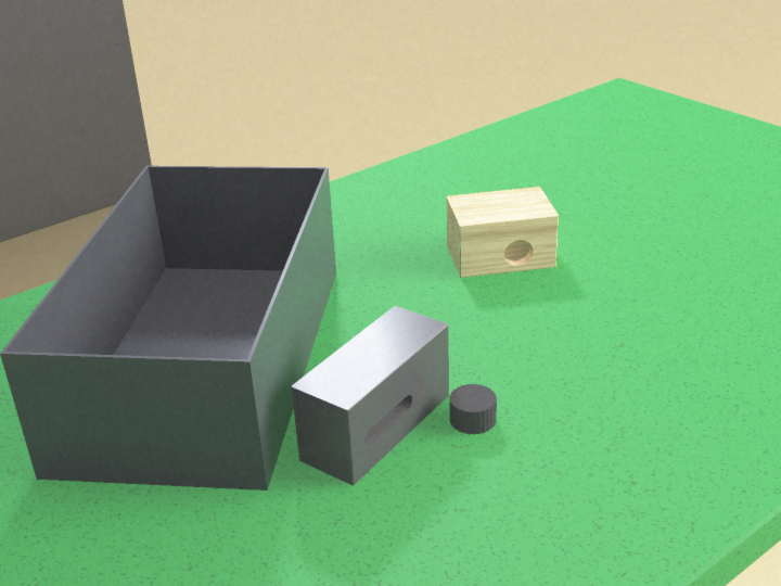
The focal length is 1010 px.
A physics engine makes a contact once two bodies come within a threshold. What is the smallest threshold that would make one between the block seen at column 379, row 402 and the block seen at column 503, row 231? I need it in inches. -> 5 inches.
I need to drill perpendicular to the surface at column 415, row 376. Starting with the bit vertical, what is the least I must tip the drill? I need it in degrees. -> 90 degrees.
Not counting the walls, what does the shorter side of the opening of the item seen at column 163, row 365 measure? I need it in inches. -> 5 inches.
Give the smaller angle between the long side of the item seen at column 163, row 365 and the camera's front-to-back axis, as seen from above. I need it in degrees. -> 8 degrees.
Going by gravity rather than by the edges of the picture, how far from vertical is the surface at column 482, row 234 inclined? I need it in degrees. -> 0 degrees.
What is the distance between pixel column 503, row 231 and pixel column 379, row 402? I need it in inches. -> 9 inches.
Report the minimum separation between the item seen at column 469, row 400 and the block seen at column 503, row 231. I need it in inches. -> 6 inches.
